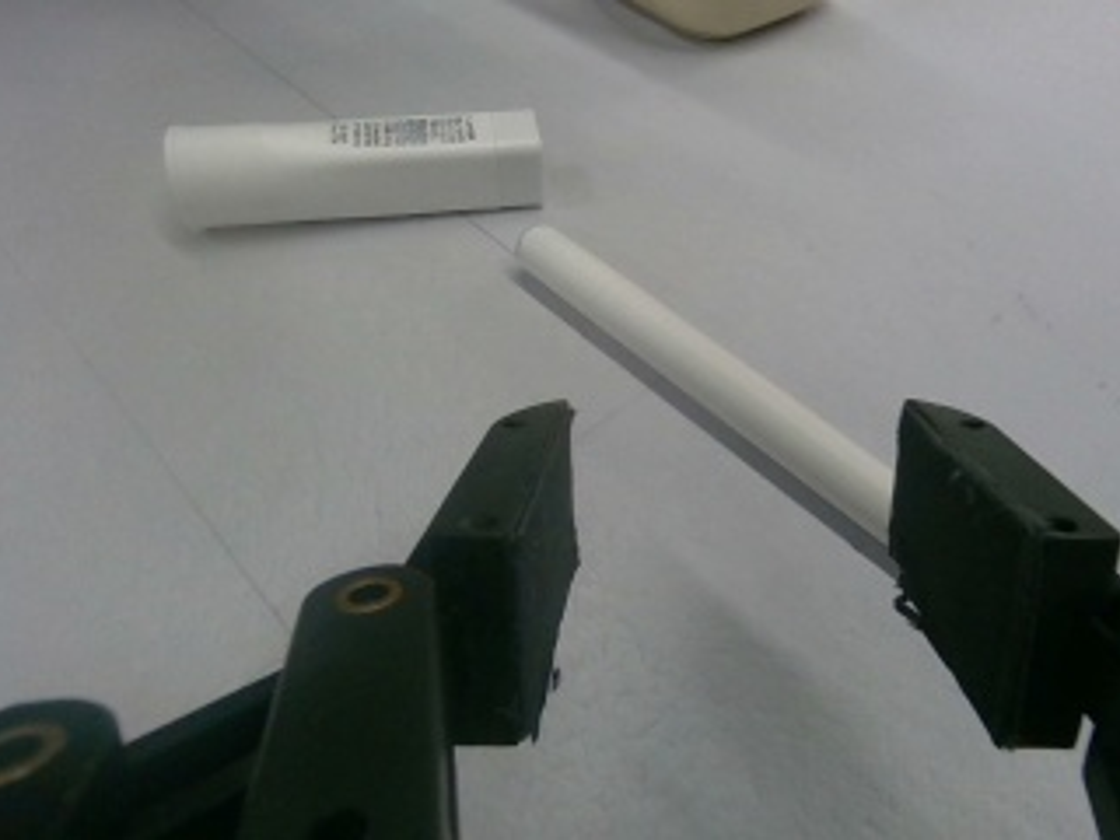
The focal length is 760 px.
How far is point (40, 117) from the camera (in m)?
0.221
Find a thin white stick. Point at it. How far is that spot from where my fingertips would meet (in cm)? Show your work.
Where the fingertips would meet: pixel (727, 463), depth ≈ 11.2 cm
Thin white stick: pixel (754, 407), depth ≈ 15.9 cm
Ahead = object depth - fingertip depth = 15.9 - 11.2 = 4.7 cm
Right of the fingertips ≈ 0.9 cm
Down from the fingertips ≈ -0.9 cm
Straight-line distance = √(ahead² + right² + down²) = √(4.7² + 0.9² + (-0.9)²) = 4.9 cm
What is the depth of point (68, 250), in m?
0.187
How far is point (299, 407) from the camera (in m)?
0.162
